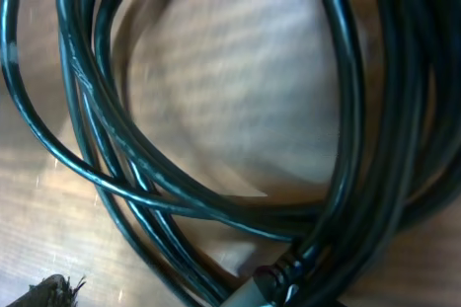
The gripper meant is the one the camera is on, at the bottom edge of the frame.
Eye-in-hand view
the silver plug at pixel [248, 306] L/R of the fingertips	Right
